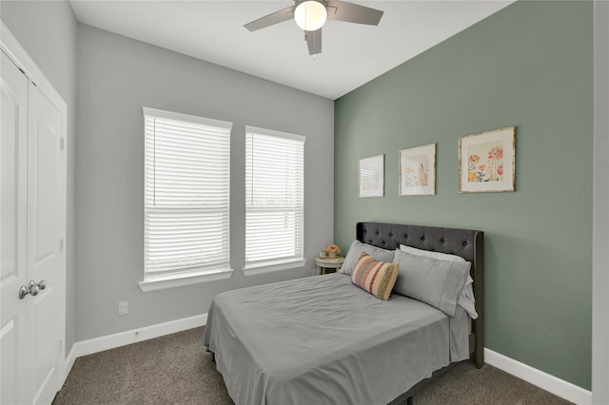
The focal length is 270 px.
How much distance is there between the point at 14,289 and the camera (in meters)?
1.36

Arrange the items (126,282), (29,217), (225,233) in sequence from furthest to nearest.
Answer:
(225,233)
(126,282)
(29,217)

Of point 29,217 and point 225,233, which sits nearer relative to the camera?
point 29,217

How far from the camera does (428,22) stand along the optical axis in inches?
94.6

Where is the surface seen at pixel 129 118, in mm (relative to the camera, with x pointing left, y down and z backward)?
(1739, -839, -2674)

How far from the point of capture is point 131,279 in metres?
2.69

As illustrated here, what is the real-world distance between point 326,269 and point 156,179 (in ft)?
8.02

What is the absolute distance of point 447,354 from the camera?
2.02 m

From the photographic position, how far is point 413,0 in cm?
215

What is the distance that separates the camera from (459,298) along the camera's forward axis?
217 cm

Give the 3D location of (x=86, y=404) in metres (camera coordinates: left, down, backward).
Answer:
(1.53, 1.41, -1.88)

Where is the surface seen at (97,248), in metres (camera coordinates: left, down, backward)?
(1.95, 0.44, -2.53)

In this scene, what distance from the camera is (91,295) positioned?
2.51m

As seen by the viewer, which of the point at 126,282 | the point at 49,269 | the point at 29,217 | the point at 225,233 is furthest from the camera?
the point at 225,233

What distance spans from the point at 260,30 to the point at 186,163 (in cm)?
154

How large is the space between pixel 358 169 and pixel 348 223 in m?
0.80

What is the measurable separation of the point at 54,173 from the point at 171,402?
1825 millimetres

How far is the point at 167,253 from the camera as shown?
2.86 meters

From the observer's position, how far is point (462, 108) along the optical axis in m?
2.55

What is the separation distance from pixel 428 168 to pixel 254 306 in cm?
219

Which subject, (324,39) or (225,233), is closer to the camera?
(324,39)

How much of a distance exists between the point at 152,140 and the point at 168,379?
220 centimetres

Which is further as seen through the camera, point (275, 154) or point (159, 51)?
point (275, 154)
